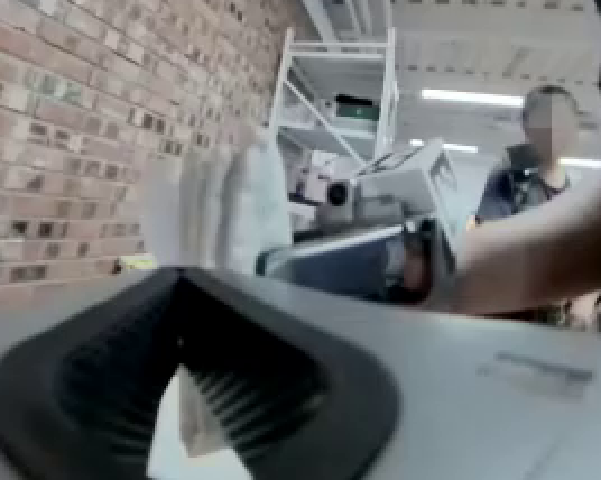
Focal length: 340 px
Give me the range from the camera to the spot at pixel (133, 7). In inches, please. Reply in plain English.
The range from the camera to the spot at pixel (133, 7) is 26.8 in.
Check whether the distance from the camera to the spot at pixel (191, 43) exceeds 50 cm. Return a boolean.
True
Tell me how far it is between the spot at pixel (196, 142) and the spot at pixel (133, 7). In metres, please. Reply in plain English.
A string stretched from the spot at pixel (196, 142) to the spot at pixel (133, 7) would measure 0.570 m.
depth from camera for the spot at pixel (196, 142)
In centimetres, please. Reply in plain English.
Relative to the camera, the spot at pixel (196, 142) sits at a depth of 118.4 cm.
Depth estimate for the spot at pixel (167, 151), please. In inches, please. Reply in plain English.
The distance between the lens and the spot at pixel (167, 151) is 40.9 in.
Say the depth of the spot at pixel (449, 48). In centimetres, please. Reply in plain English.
The estimated depth of the spot at pixel (449, 48) from the camera is 292.9 cm.
